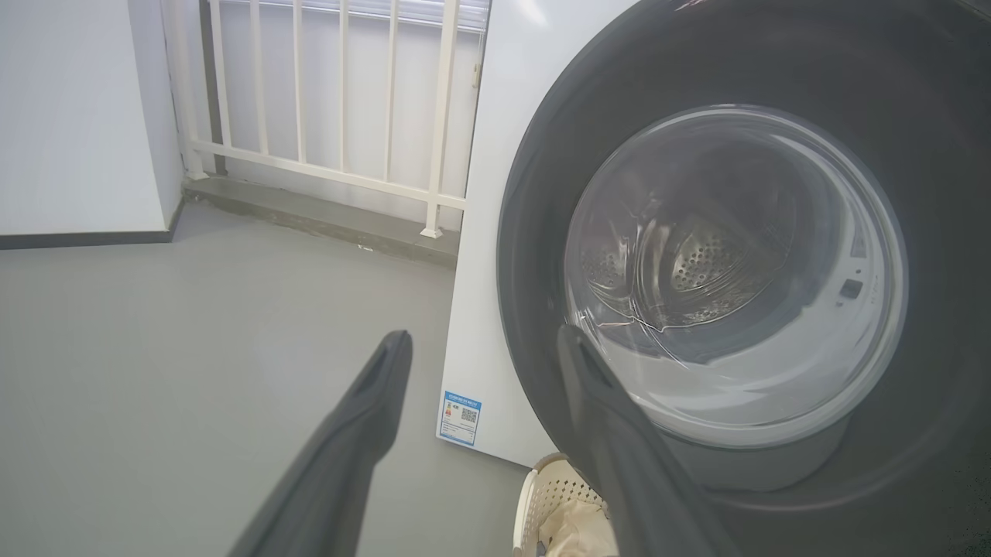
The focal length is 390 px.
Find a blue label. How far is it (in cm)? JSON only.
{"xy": [461, 418], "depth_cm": 64.2}
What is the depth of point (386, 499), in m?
0.576
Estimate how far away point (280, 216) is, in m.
1.444
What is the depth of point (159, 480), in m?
0.546
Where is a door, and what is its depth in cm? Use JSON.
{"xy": [535, 231], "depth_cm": 46.8}
